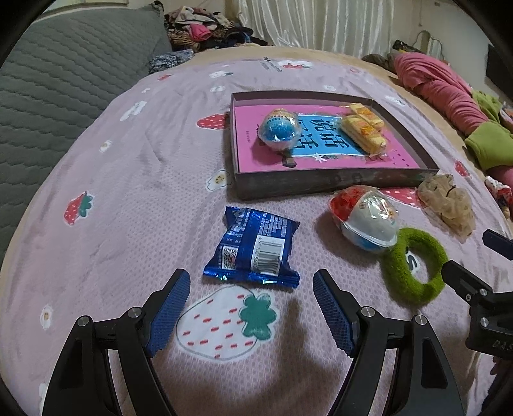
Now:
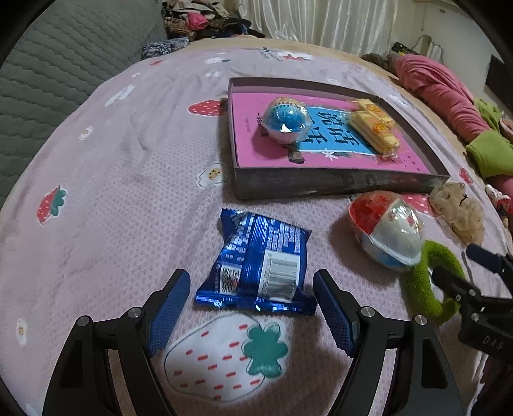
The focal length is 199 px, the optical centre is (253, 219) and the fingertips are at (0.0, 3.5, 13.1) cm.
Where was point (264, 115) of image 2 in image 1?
[260, 127]
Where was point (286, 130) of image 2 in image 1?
[277, 140]
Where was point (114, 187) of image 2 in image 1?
[137, 192]
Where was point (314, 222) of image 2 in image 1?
[303, 215]
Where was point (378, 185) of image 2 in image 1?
[364, 182]
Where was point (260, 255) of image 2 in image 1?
[253, 239]
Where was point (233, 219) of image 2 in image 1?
[234, 213]
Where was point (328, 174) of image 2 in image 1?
[316, 174]
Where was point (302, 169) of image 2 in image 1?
[290, 171]
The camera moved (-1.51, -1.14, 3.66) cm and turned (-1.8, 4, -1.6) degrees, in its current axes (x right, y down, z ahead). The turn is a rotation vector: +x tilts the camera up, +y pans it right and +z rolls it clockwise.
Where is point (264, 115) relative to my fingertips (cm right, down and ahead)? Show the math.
Match in image 1: (260, 127)
Lens distortion: large, but it mostly cancels out here
Corrected for the turn = (260, 127) rotated by (1.8, -4, 1.6) degrees = (249, 119)
Disparity in x = 249 - 264 = -15 px
Pixels from centre = 249 - 253 = -4 px
Depth = (focal length * move right - pixels from centre * move ahead) / disparity = (199 * (-1.51) - (-4) * 3.66) / (-15) = (-300.49 - (-14.64)) / (-15) = -285.85 / (-15) = 19.1 cm
Right of the camera ~ 1.2 cm
Down from the camera ~ -11.2 cm
Offset = (right, down, depth) - fingertips = (1.2, -11.2, 19.1) - (0.0, 3.5, 13.1) = (1.2, -14.7, 6.0) cm
If I closed now, would that point be between the fingertips? no
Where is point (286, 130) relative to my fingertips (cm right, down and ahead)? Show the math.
Match in image 1: (277, 140)
Lens distortion: small
Corrected for the turn = (277, 140) rotated by (1.8, -4, 1.6) degrees = (266, 134)
Disparity in x = 266 - 286 = -20 px
Pixels from centre = 266 - 253 = 13 px
Depth = (focal length * move right - pixels from centre * move ahead) / disparity = (199 * (-1.51) - 13 * 3.66) / (-20) = (-300.49 - 47.58) / (-20) = -348.07 / (-20) = 17.4 cm
Right of the camera ~ 3.1 cm
Down from the camera ~ -8.5 cm
Offset = (right, down, depth) - fingertips = (3.1, -8.5, 17.4) - (0.0, 3.5, 13.1) = (3.1, -12.0, 4.3) cm
If I closed now, would that point be between the fingertips? no
